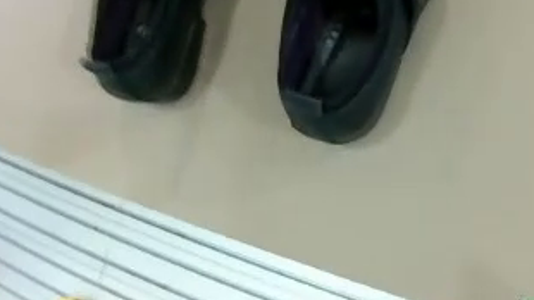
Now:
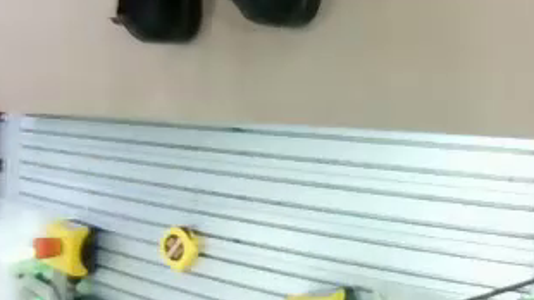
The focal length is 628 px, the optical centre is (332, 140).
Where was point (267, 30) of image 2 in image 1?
[291, 127]
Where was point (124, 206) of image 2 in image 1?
[3, 247]
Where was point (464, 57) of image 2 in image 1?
out of view
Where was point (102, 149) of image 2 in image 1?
out of view
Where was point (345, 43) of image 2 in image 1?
[400, 182]
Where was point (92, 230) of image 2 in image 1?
out of view
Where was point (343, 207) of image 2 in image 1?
out of view
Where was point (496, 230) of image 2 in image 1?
out of view
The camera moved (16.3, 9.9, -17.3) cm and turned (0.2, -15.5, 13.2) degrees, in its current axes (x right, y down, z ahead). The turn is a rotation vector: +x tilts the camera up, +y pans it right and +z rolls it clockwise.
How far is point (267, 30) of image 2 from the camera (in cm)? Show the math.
In image 1: (291, 127)
Lens distortion: small
Corrected for the turn = (291, 127) rotated by (-0.2, 15.5, -13.2) degrees = (460, 119)
Parallax in x = 460 - 267 = 193 px
Pixels from centre = 460 - 332 = 128 px
Depth = (focal length × move right - pixels from centre × move ahead) / parallax = (628 × 16.3 - 128 × (-17.3)) / 193 = (10236.4 - (-2214.4)) / 193 = 12450.8 / 193 = 64.5 cm
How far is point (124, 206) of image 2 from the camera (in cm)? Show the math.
In image 1: (3, 247)
Lens distortion: too large to triangulate
Depth ≈ 95.2 cm
